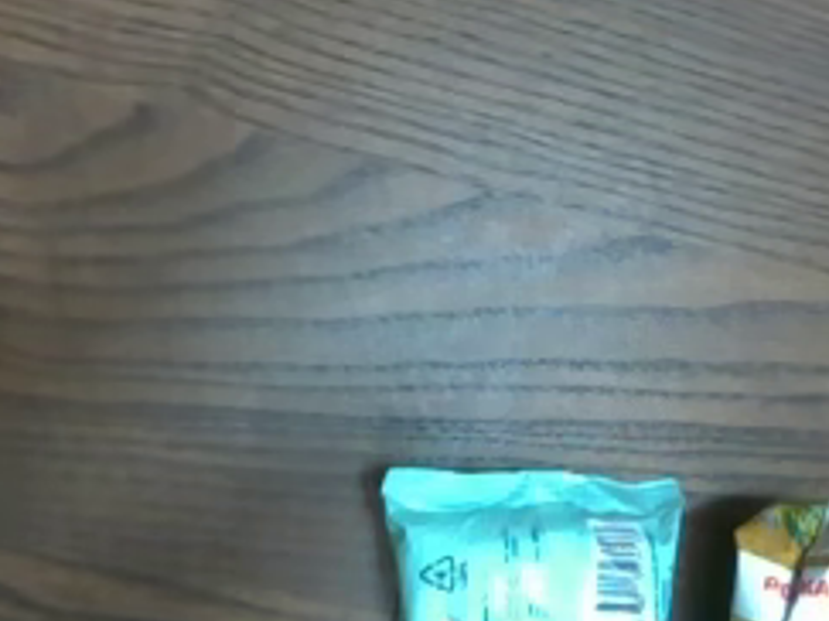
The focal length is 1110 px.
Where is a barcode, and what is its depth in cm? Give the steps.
Location: (615, 537)
Endpoints: (620, 523), (620, 612)
Size in the image = 612 − 523 = 89 px
Actual size ≈ 2.3 cm
Depth = focal length × actual size ÷ size in the image = 1110 × 2.3 ÷ 89 = 28.7 cm
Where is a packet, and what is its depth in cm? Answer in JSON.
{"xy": [533, 551], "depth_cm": 28.9}
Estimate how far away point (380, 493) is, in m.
0.30
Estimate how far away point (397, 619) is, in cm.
30.7
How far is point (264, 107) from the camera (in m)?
0.29
